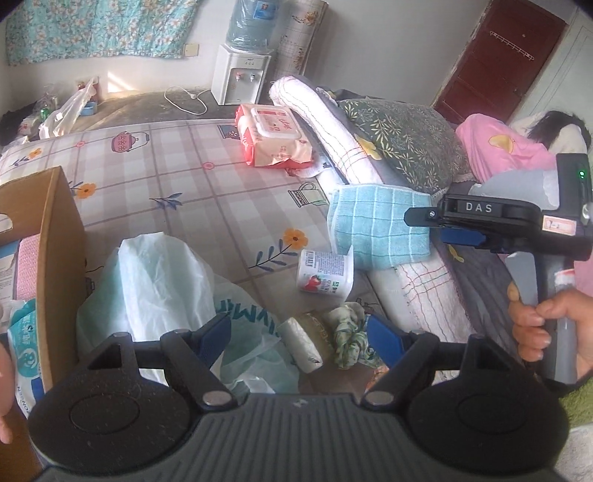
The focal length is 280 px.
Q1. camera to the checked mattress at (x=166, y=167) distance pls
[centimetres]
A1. ~40.8 centimetres

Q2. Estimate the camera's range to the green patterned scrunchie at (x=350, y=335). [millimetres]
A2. ~287 millimetres

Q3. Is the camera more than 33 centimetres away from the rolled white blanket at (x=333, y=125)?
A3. yes

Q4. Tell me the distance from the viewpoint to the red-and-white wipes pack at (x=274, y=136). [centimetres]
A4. ~44.1 centimetres

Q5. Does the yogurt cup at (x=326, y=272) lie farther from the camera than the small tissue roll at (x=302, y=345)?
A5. yes

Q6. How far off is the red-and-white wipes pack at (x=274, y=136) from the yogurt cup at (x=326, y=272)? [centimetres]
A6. ~26.3 centimetres

